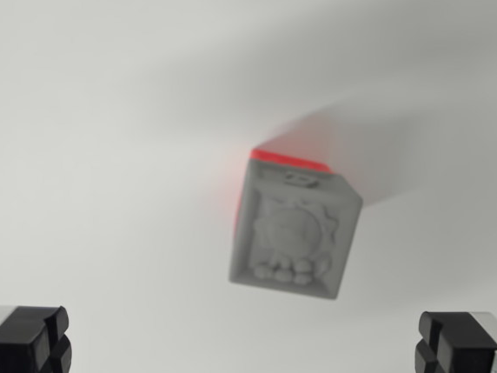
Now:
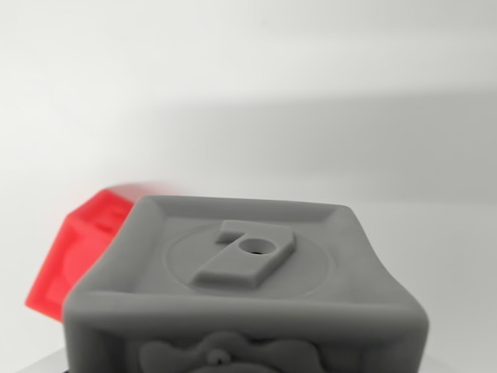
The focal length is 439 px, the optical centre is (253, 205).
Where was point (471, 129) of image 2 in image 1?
out of view
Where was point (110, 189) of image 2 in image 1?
[257, 147]
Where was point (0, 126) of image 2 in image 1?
[161, 121]
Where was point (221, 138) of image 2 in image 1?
[338, 76]
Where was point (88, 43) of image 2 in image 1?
[215, 30]
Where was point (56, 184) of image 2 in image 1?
[214, 156]
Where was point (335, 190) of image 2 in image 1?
[445, 91]
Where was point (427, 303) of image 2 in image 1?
out of view
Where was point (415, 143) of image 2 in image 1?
out of view
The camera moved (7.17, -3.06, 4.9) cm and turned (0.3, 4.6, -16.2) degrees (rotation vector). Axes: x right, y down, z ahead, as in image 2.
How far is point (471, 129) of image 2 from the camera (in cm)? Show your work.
Match in image 1: out of view, so can't triangulate
Depth by eye ~ 24.6 cm
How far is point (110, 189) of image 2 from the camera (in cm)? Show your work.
Match in image 1: (257, 147)
Lens distortion: small
With the camera's turn undone = (257, 147) rotated by (-0.3, -4.6, 16.2) degrees = (238, 148)
Parallax in x = 238 - 110 = 128 px
Pixels from centre = 238 - 253 = -15 px
Depth = (focal length * move right - pixels from centre * move ahead) / parallax = (439 * 7.17 - (-15) * 4.9) / 128 = (3147.63 - (-73.5)) / 128 = 3221.13 / 128 = 25.2 cm
